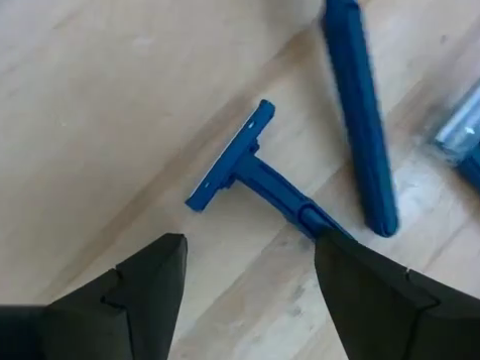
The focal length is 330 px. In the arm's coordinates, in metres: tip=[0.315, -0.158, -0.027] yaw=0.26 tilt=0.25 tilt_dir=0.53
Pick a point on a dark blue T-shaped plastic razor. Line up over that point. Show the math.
Dark blue T-shaped plastic razor: at (265, 183)
Where the gripper would land: (245, 238)
Gap right in the image ≈ -0.001 m
Gap up in the image ≈ 0.024 m
Image right, in the arm's axes = (cos(yaw), sin(yaw)) = (cos(0.26), sin(0.26)) = (0.966, 0.257)
Image up, in the arm's axes = (-sin(yaw), cos(yaw)) = (-0.257, 0.966)
Move = gap right × image right + gap up × image up = -0.001 × (0.966, 0.257) + 0.024 × (-0.257, 0.966) = (-0.007, 0.023) m
Target = tip + move = (0.315, -0.158) + (-0.007, 0.023) = (0.308, -0.135) m
Length of the move = √((-0.007)² + 0.023²) = 0.024 m
Lined up to begin with (within 0.02 m)? 0.024 ≥ 0.02, so no
